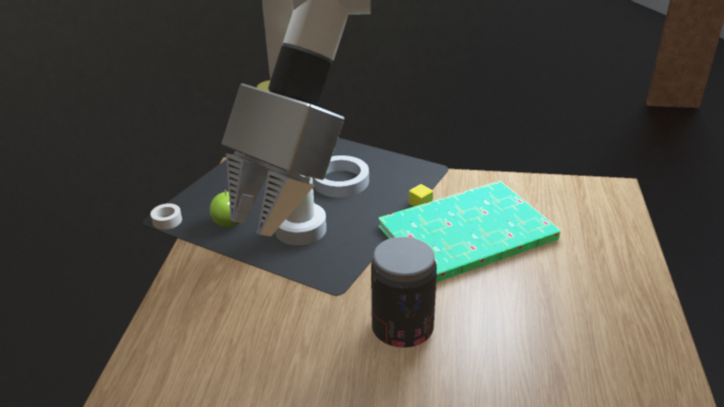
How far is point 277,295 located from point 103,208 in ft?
5.498

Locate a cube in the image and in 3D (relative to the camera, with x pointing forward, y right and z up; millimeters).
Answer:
(420, 195), at (1202, 99, 13)

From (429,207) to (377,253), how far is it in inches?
11.84

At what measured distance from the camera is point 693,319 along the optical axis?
2010 millimetres

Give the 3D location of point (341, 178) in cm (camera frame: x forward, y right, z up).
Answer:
(130.5, -3.8, 4.5)

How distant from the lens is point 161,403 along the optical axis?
0.886 meters

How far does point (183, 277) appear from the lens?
1.085 meters

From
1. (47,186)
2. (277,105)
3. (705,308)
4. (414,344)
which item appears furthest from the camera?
(47,186)

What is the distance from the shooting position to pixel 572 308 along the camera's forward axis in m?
1.013

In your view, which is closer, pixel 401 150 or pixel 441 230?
pixel 441 230

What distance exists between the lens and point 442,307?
1.020 m

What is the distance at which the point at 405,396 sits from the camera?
88.9cm

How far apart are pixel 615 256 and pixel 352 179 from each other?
1.496ft

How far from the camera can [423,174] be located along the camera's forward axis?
1.313m

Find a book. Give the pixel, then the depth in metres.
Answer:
(473, 228), 1.143 metres

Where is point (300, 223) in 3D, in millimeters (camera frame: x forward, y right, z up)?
(1133, -99, -32)

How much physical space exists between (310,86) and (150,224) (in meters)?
0.657

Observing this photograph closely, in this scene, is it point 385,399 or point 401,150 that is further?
point 401,150

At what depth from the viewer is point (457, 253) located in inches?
42.89

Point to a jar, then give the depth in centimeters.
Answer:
(403, 291), 89.2 centimeters
